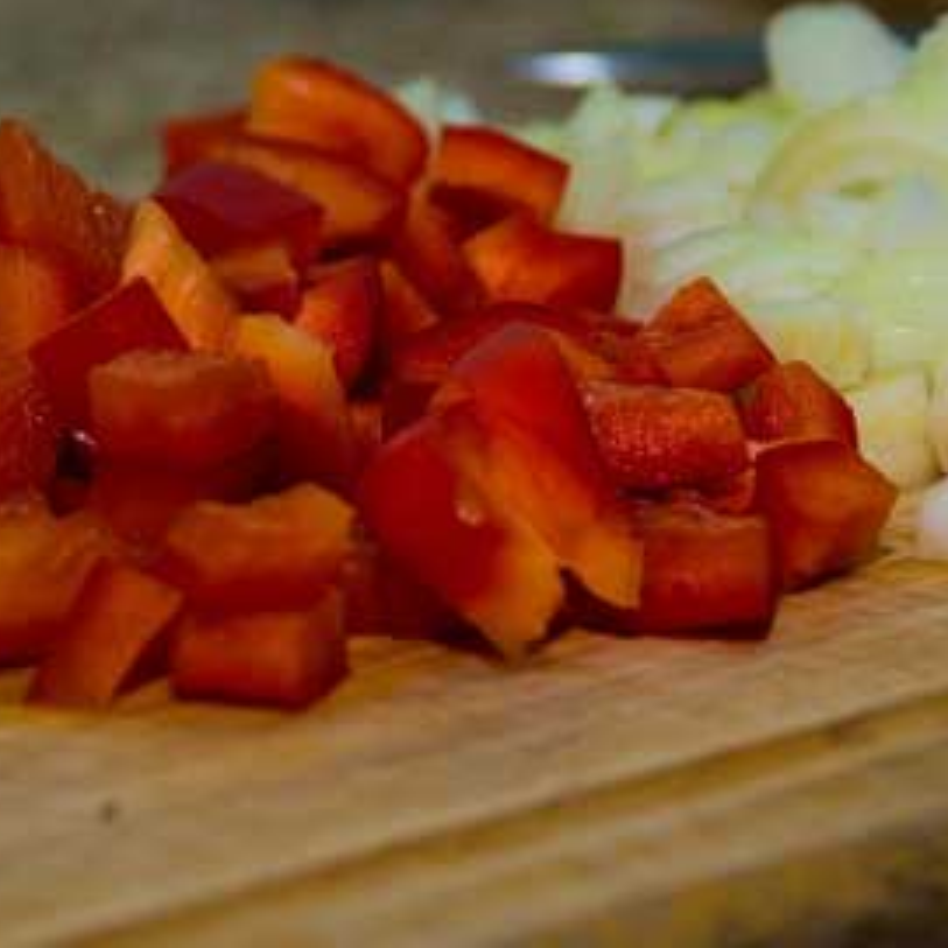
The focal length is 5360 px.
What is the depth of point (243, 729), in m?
0.429
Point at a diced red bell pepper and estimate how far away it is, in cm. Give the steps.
Position in the image: (540, 456)
Edges: (477, 348), (624, 606)
Size in the image = √((624 − 477)² + (606 − 348)²) = 297 px
Physical size ≈ 2.5 cm
Distance = focal length × physical size / size in the image = 5360 × 2.5 / 297 = 45.1 cm
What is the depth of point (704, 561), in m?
0.451
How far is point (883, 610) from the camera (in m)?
0.461
